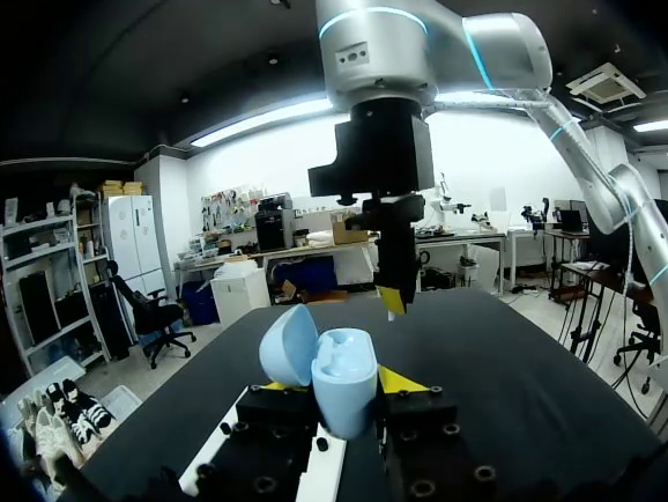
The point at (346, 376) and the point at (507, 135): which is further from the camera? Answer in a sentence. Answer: My answer is the point at (507, 135).
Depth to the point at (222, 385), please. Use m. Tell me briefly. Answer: About 0.32 m.
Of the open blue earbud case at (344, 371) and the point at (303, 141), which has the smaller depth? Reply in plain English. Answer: The open blue earbud case at (344, 371), by the look of it.
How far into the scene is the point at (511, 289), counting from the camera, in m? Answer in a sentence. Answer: The depth is 2.32 m.
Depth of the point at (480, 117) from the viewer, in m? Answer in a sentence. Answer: That's 2.58 m.
